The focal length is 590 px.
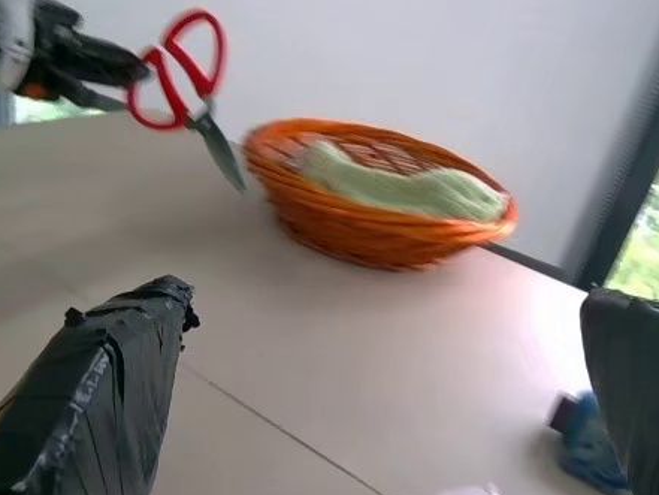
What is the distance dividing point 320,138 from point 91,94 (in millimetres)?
309

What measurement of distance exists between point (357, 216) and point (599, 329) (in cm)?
42.1

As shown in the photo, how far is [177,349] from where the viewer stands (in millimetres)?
95

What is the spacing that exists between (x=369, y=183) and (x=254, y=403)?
10.65 inches

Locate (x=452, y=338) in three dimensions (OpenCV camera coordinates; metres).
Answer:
(0.101, 0.076, 0.490)

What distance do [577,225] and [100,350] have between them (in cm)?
86.6

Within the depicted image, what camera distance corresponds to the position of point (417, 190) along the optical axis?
1.856 ft

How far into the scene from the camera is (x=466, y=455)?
0.36 meters

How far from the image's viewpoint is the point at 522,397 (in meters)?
0.43

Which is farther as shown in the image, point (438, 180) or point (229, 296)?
point (438, 180)

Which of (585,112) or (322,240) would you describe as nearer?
(322,240)

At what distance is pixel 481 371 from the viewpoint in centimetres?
45.5

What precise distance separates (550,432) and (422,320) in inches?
5.55

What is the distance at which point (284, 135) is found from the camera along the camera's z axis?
25.76 inches

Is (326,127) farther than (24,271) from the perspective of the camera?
Yes

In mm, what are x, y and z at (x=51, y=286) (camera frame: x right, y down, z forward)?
(-205, 29, 429)

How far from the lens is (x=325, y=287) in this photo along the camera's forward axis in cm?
51.5

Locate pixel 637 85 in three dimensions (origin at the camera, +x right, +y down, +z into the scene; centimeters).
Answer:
(40.1, -21.1, 77.4)

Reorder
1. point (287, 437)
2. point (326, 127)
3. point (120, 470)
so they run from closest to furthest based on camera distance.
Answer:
point (120, 470) < point (287, 437) < point (326, 127)

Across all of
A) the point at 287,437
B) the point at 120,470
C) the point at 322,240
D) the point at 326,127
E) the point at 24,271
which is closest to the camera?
the point at 120,470

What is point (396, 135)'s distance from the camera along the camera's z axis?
2.431 ft

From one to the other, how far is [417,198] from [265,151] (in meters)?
0.16

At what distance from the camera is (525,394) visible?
44.1cm
